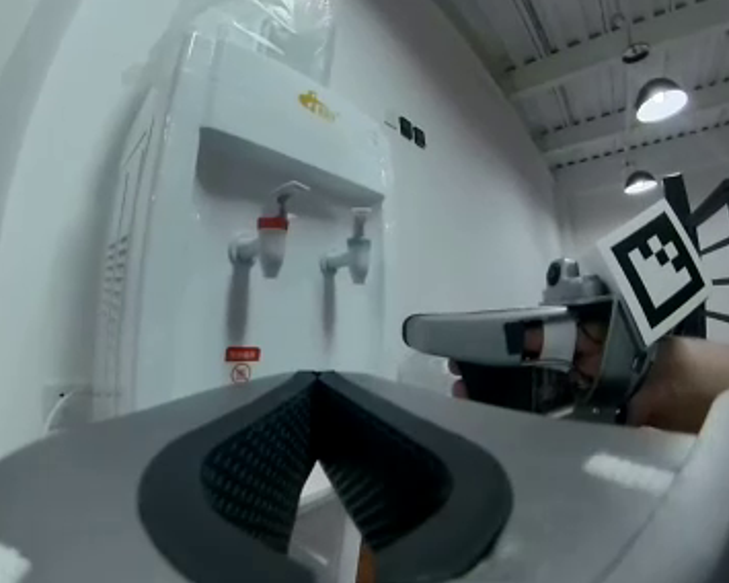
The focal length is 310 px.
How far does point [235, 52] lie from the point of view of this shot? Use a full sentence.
Point [235, 52] appears at a camera distance of 0.21 m.

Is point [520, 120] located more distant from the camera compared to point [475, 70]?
Yep.

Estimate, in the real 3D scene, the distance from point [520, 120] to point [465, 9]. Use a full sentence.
The 3D distance between point [520, 120] and point [465, 9] comes to 1.98 m.

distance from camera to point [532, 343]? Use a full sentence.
Seen from the camera, point [532, 343] lies at a depth of 0.18 m.

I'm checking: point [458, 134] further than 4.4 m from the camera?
Nope.

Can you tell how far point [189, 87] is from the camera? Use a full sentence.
The photo places point [189, 87] at a depth of 0.18 m.

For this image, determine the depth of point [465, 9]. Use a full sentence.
Along the camera's viewing axis, point [465, 9] is 2.02 m out.

